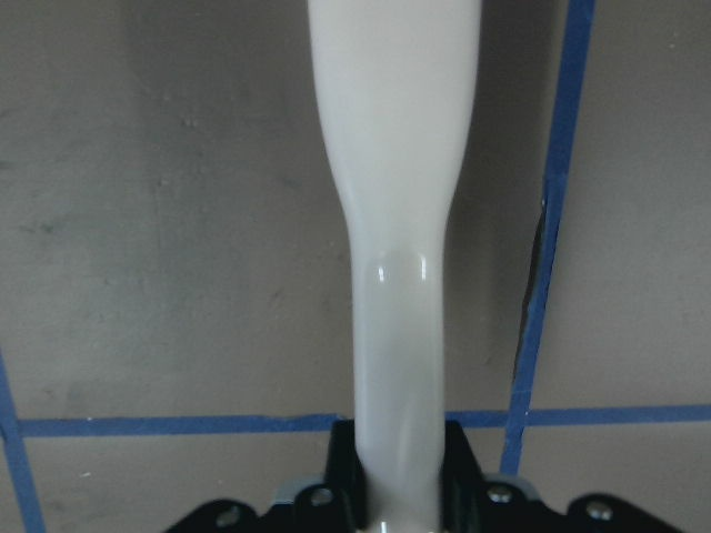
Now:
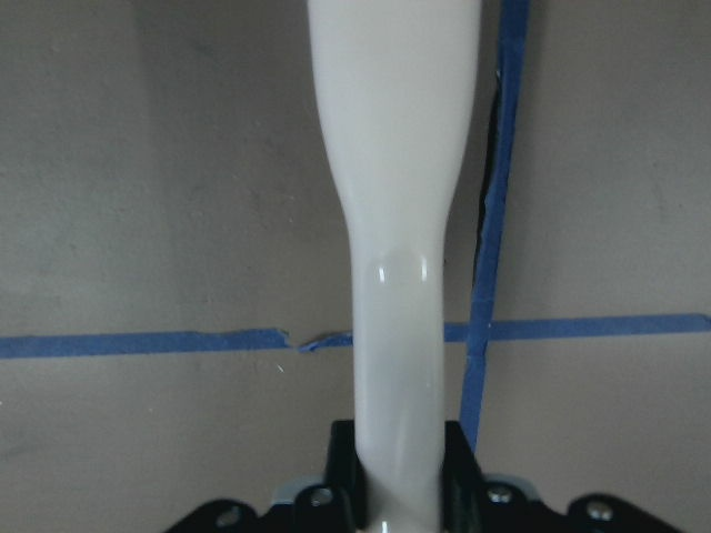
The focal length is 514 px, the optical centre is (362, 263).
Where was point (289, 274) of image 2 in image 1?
[349, 368]
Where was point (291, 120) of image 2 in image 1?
hidden
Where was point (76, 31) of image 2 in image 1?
[178, 171]
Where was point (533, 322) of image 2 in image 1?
[567, 411]
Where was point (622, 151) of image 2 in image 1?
[651, 267]
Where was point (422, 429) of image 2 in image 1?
moved
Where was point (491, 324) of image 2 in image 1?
[528, 412]
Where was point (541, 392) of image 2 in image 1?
[572, 471]
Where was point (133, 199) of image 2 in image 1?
[217, 305]
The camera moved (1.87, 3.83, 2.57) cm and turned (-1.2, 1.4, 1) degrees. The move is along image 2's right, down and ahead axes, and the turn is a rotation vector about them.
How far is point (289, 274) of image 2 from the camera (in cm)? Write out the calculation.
In image 1: (349, 368)
Lens distortion: small
Without the rotation = (349, 368) rotated by (1.2, -1.4, -1) degrees = (338, 357)
Disparity in y = 357 - 274 = 83 px
Pixels from centre = 357 - 263 = 94 px
Depth = (focal length * move down - pixels from centre * move ahead) / disparity = (514 * 3.83 - 94 * 2.57) / 83 = (1968.62 - 241.58) / 83 = 1727.04 / 83 = 20.8 cm
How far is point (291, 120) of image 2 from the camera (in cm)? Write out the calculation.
In image 1: hidden, so can't triangulate
Depth ≈ 18.5 cm
